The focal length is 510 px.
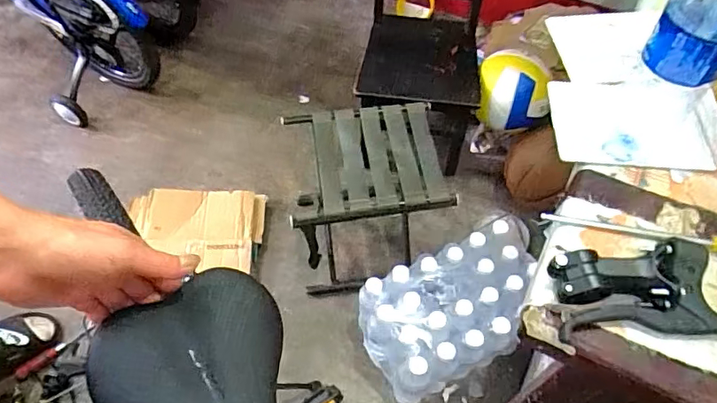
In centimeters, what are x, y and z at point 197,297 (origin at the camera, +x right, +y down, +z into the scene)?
(-14.1, 8.4, 44.8)

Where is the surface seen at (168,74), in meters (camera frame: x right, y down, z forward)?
(-0.626, -0.418, 1.706)

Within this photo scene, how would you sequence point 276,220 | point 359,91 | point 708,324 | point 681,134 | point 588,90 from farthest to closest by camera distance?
point 276,220 → point 359,91 → point 588,90 → point 681,134 → point 708,324

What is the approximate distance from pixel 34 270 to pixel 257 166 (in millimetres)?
1127

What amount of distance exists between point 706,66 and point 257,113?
1.364 metres

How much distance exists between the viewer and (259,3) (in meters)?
2.007

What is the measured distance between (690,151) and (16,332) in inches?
51.28

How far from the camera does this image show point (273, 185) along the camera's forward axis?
144.7 cm

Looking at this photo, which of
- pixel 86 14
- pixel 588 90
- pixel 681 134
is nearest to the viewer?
pixel 681 134

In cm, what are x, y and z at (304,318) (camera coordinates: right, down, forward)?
(-13.1, 28.3, 123.9)

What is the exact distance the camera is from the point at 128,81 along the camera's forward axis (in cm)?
168.6

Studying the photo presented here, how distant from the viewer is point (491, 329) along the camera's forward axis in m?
1.019

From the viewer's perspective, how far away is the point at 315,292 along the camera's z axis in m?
1.282

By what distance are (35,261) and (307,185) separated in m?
1.119

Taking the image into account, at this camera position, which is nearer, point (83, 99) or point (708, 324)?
point (708, 324)

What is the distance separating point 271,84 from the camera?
1.679 m

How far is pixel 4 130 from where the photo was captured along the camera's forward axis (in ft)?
5.492

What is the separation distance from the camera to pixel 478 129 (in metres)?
1.584

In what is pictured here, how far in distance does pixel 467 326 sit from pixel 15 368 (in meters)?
1.000

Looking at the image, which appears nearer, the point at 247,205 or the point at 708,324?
the point at 708,324

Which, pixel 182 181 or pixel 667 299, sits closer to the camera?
pixel 667 299

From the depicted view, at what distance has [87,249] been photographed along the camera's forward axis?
1.205 feet

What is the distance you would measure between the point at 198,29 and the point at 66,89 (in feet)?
1.518
